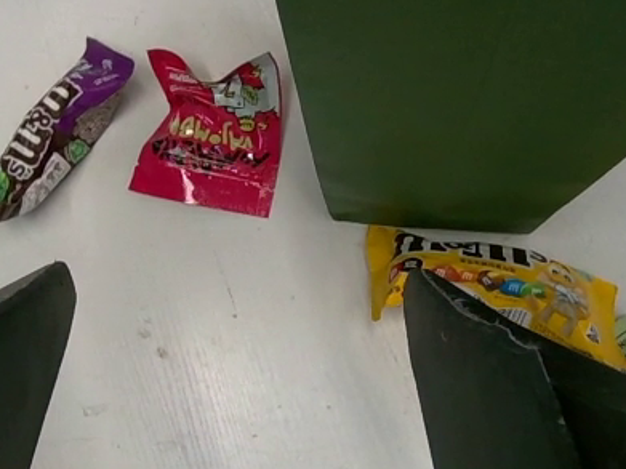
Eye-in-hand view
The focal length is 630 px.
<question>Suppose you drive the end effector forward by 10 cm. Would you still come up short of the yellow candy pack near (495, 285)?
A: No
B: Yes</question>
<answer>A</answer>
<question>State whether the yellow candy pack near (495, 285) appears left or right of the gripper.
A: left
B: right</question>
<answer>B</answer>
